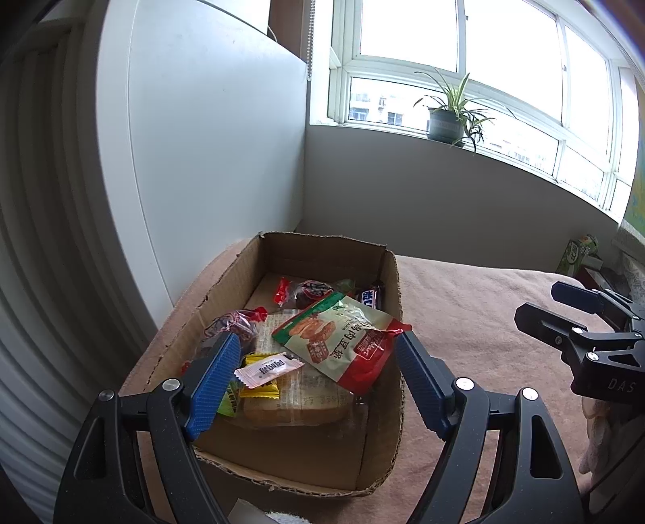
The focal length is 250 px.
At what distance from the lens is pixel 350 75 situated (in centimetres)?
111.1

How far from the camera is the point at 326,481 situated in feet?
0.44

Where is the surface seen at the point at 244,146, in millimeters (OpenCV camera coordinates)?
(-122, -203, 367)

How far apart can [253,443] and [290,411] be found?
5.3cm

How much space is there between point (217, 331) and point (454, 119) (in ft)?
2.81

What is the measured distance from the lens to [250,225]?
1.498 ft

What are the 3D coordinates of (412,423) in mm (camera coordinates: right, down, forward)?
(83, 138, 177)

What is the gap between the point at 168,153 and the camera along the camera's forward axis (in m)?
0.20

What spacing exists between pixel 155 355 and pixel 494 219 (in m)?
0.95

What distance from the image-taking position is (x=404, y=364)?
0.316ft

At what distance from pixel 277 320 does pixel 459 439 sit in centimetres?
19.8

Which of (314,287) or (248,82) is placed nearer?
(314,287)

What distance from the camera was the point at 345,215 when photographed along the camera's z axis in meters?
0.81

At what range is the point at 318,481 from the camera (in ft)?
0.44

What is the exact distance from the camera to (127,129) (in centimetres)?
13.8

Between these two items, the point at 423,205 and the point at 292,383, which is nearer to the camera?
the point at 292,383

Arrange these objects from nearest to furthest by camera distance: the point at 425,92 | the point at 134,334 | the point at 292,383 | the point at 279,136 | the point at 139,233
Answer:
the point at 292,383
the point at 139,233
the point at 134,334
the point at 279,136
the point at 425,92
